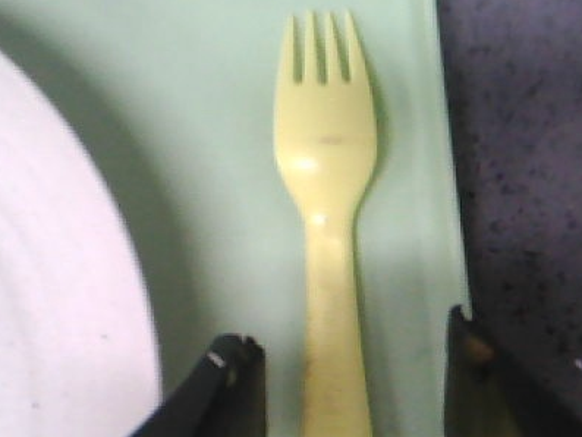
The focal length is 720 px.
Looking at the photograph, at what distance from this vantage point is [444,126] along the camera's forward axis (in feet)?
0.595

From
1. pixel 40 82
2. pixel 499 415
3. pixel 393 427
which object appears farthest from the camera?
pixel 40 82

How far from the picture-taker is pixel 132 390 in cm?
16.6

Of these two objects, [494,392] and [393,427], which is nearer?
[494,392]

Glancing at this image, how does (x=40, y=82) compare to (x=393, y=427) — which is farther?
(x=40, y=82)

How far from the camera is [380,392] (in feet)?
0.587

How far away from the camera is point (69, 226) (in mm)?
177

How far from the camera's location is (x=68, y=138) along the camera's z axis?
0.551ft

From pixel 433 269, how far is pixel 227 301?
0.173 ft

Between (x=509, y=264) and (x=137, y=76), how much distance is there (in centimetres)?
11.1

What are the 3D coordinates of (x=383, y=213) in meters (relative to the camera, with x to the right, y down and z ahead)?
(0.024, -0.001, 0.186)

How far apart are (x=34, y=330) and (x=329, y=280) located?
0.074 m

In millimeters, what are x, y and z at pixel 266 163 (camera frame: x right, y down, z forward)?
(-7, -15, 191)

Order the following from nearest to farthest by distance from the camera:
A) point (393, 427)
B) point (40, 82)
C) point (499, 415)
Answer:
1. point (499, 415)
2. point (393, 427)
3. point (40, 82)

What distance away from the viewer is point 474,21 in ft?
0.639

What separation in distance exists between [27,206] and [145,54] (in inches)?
1.99

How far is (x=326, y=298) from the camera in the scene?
0.590ft

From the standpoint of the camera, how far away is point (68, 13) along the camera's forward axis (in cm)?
20.1

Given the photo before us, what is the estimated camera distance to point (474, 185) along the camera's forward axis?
0.187m

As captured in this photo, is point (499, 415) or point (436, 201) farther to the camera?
point (436, 201)

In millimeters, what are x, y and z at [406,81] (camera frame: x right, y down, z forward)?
(31, -37, 189)

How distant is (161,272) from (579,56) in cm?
12.5

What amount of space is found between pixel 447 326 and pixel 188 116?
3.42 inches
